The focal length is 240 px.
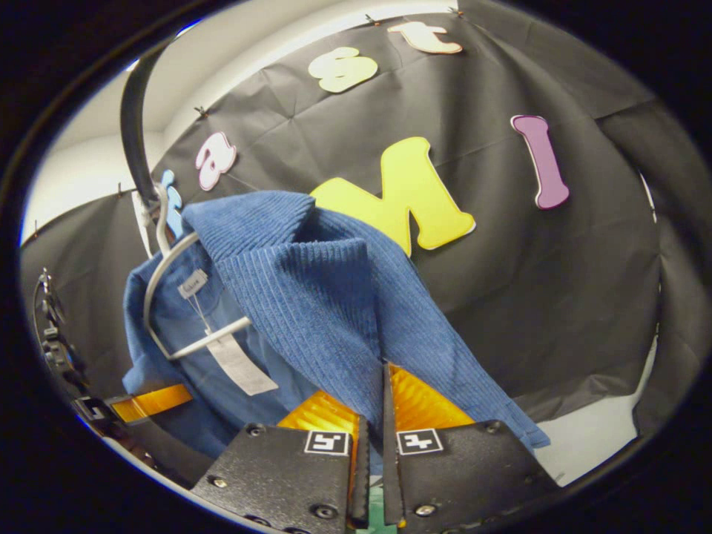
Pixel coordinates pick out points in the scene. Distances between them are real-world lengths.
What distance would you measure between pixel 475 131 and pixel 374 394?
2.114 feet

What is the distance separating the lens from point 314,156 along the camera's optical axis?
1.871 ft

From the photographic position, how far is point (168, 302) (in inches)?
7.75

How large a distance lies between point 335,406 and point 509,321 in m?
0.660

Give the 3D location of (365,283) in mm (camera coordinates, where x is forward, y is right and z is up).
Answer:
(134, 5, -11)

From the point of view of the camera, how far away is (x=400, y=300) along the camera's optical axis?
140 mm

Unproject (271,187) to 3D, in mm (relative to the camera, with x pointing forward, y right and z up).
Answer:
(621, -244, 259)

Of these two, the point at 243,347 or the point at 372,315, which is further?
the point at 243,347

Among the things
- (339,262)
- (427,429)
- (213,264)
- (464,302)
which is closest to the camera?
(427,429)

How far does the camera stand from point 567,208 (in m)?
0.429

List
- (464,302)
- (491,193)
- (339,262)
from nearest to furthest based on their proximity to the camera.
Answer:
1. (339,262)
2. (491,193)
3. (464,302)

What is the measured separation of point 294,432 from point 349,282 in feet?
0.287

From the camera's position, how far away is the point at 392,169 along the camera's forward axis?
1.712ft

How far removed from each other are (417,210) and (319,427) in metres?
0.533

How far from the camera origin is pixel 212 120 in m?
0.636

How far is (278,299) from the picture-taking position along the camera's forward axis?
104 mm

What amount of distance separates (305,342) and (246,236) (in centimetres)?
6.7

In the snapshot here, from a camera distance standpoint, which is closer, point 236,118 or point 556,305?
point 556,305

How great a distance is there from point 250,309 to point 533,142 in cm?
70.2

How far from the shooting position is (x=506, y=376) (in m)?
0.625

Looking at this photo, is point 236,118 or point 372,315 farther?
point 236,118

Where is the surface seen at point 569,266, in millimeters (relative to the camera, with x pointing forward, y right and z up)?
(469, 596, 7)

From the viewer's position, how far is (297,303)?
0.106 metres
